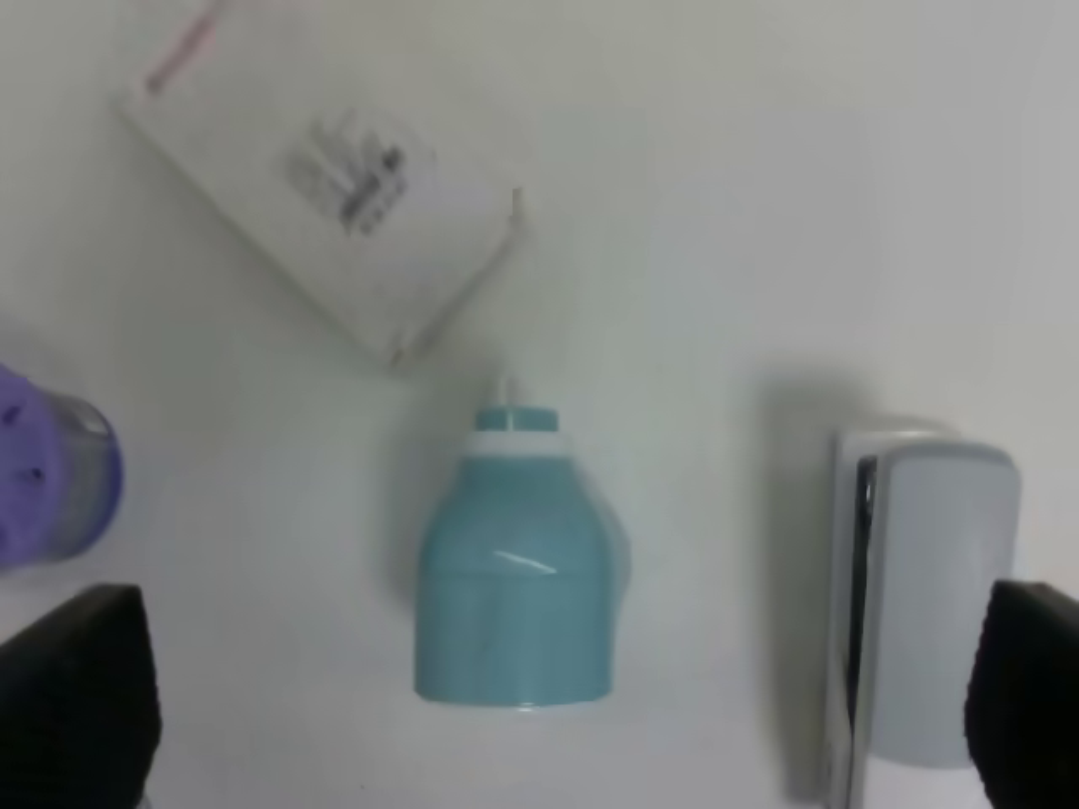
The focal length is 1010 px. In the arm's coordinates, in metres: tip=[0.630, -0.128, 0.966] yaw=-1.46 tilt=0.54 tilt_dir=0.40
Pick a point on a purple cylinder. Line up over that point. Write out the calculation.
Purple cylinder: at (61, 464)
Going straight down, the gripper lands at: (666, 583)
Offset right in the picture: about -0.193 m
Offset up in the picture: about 0.042 m
Picture right, in the arm's axes = (cos(yaw), sin(yaw)) = (cos(-1.46), sin(-1.46)) = (0.111, -0.994)
Picture up, in the arm's axes = (-sin(yaw), cos(yaw)) = (0.994, 0.111)
Move = offset right * picture right + offset up * picture up = -0.193 * (0.111, -0.994) + 0.042 * (0.994, 0.111) = (0.020, 0.197) m
Target = tip + move = (0.630, -0.128) + (0.020, 0.197) = (0.650, 0.069) m
Distance to move = sqrt(0.020^2 + 0.197^2) = 0.198 m
Lined up already (within 0.02 m)? 0.198 >= 0.02, so no
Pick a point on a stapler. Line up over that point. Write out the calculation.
Stapler: at (928, 498)
Going straight down, the gripper lands at: (666, 583)
Offset right in the picture: about 0.071 m
Offset up in the picture: about 0.026 m
Picture right, in the arm's axes = (cos(yaw), sin(yaw)) = (cos(-1.46), sin(-1.46)) = (0.111, -0.994)
Picture up, in the arm's axes = (-sin(yaw), cos(yaw)) = (0.994, 0.111)
Move = offset right * picture right + offset up * picture up = 0.071 * (0.111, -0.994) + 0.026 * (0.994, 0.111) = (0.034, -0.068) m
Target = tip + move = (0.630, -0.128) + (0.034, -0.068) = (0.664, -0.196) m
Distance to move = sqrt(0.034^2 + (-0.068)^2) = 0.076 m
Lined up already (within 0.02 m)? 0.076 >= 0.02, so no
